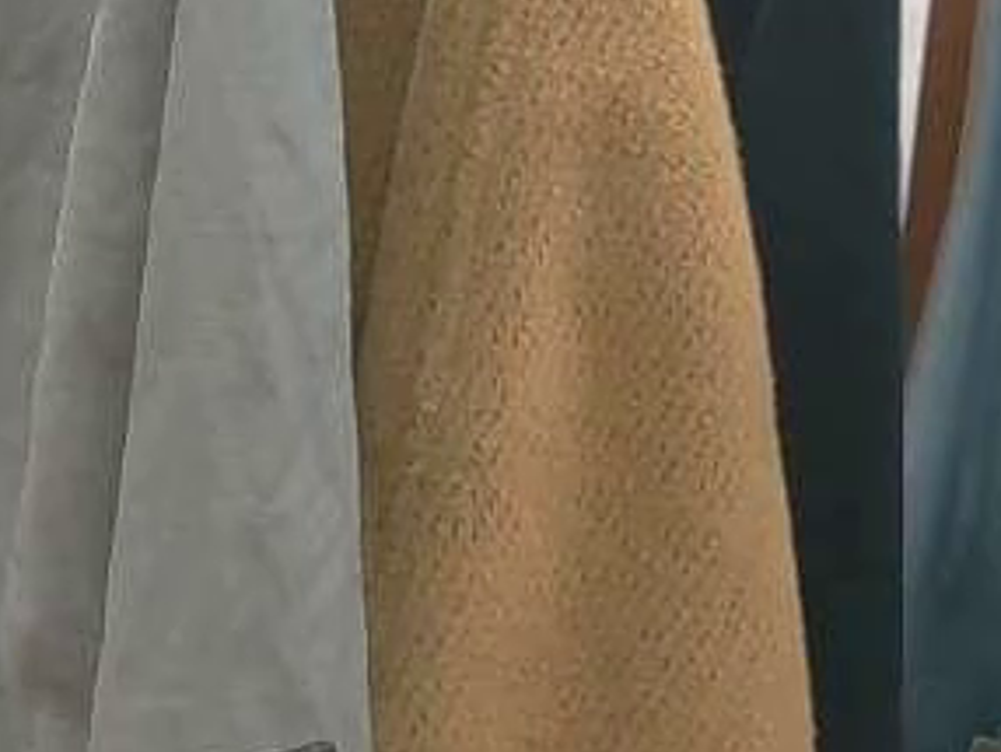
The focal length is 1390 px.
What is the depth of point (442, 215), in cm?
33.8
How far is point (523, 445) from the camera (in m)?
0.34
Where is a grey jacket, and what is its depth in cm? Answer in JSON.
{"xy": [61, 400], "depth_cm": 30.2}
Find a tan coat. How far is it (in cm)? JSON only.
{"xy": [565, 295], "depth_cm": 34.3}
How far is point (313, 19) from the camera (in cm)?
29.7
